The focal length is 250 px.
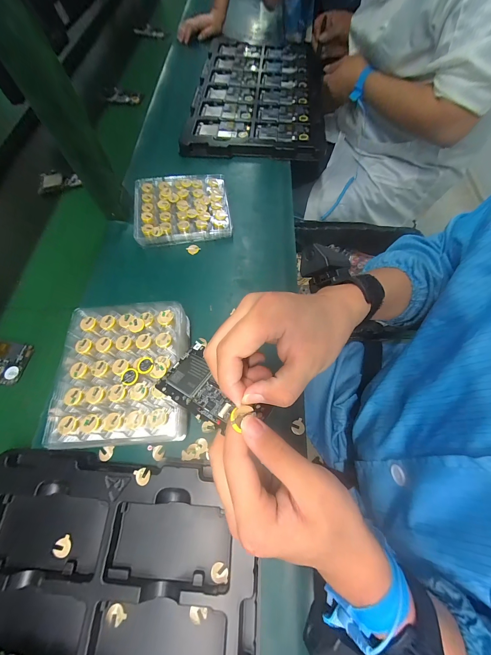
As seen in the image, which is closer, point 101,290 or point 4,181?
point 101,290

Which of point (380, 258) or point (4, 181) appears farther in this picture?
point (4, 181)

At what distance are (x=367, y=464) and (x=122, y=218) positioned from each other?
21.86 inches

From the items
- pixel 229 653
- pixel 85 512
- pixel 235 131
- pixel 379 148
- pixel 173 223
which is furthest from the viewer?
pixel 379 148

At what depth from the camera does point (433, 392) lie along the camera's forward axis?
242 millimetres

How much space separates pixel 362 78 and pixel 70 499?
3.105 ft

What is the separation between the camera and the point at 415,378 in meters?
0.290

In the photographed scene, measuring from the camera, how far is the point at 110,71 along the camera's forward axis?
1.088 metres

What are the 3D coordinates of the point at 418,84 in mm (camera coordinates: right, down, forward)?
(370, -520, 542)

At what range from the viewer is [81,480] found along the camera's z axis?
309 millimetres

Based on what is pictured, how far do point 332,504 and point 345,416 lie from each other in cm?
27.3

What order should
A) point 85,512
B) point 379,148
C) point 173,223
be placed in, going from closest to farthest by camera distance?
point 85,512 → point 173,223 → point 379,148

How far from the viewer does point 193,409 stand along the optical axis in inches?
9.37

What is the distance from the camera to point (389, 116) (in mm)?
607

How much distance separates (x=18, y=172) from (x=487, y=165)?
1.356 metres

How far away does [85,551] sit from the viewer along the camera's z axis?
0.281m

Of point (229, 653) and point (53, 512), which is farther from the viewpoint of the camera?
point (53, 512)

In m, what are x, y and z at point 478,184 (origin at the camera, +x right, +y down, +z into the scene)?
(0.754, -0.464, 0.819)

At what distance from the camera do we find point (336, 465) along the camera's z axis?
0.415 m

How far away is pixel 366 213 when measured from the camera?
741mm

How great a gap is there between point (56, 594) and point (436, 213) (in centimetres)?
127.8

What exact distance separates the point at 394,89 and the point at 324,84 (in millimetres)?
192

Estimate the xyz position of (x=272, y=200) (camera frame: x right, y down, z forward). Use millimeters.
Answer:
(54, -250, 499)
